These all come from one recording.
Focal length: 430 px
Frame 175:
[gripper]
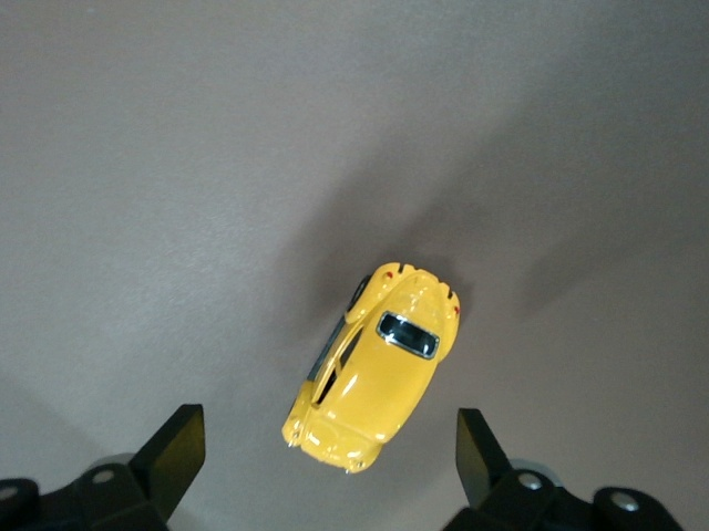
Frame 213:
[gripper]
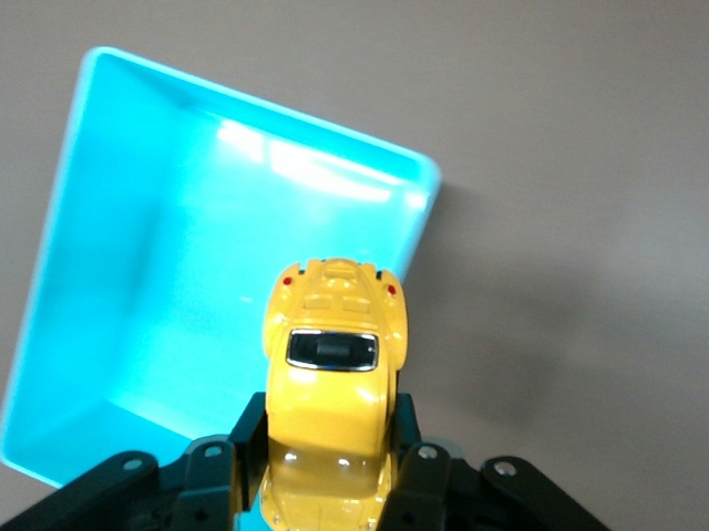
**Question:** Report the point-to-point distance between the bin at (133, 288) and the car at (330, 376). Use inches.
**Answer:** 13.5

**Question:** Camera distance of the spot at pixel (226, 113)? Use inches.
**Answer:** 13.9

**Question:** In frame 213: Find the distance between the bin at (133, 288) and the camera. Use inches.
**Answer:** 15.9

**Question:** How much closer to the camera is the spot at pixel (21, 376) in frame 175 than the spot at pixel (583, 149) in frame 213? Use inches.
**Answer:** 4.5

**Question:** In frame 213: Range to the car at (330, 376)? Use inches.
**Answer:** 5.0

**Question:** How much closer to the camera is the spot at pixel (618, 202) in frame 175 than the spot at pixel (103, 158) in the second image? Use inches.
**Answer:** 5.4

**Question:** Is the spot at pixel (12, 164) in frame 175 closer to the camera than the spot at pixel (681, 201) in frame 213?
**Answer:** yes

